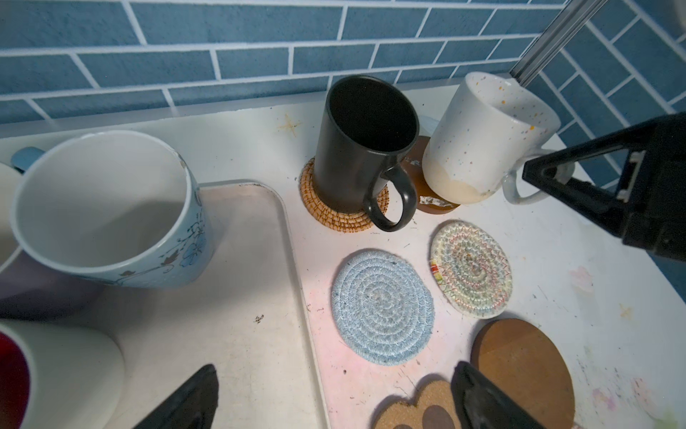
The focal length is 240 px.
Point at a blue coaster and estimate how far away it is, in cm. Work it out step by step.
Location: (382, 308)
Edge pixels: (340, 336), (421, 279)
Span in pixels = sqrt((421 - 340)**2 + (336 - 279)**2) = 99 px
Physical span ~ 10.5 cm
Depth = focal length * physical span / span in pixels = 240 * 10.5 / 99 = 25.5 cm
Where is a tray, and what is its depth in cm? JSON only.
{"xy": [253, 259], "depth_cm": 23.9}
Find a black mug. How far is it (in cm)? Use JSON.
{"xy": [356, 148], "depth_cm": 18.7}
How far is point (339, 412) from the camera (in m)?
0.21
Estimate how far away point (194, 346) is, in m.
0.20
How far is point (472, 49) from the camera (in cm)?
41.8
